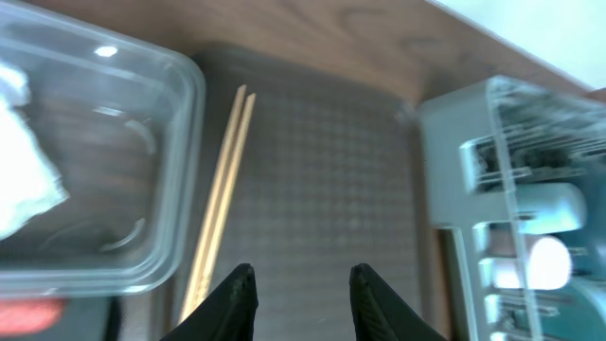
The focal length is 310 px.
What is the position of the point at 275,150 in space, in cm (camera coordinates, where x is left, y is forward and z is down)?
(3.0, 30.5, -2.0)

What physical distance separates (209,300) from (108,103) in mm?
233

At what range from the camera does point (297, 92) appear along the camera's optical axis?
0.331m

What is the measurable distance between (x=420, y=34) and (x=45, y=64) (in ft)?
1.496

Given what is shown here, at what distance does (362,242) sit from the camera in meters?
0.337

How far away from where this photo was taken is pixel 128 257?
0.752 ft

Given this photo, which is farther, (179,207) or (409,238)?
(409,238)

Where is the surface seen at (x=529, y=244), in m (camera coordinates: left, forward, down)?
(-0.247, 0.334, 0.081)

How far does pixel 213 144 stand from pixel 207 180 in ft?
0.108

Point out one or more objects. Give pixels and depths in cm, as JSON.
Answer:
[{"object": "white tissue", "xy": [24, 170], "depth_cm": 19.5}]

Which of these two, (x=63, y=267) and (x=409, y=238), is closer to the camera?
(x=63, y=267)

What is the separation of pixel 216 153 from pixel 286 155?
0.230 feet

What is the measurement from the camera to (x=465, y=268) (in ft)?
1.197

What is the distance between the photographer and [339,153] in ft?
1.130

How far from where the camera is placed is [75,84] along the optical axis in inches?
9.16

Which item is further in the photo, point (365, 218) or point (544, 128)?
point (544, 128)

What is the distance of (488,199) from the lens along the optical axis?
0.343 m

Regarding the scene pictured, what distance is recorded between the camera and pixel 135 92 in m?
0.251
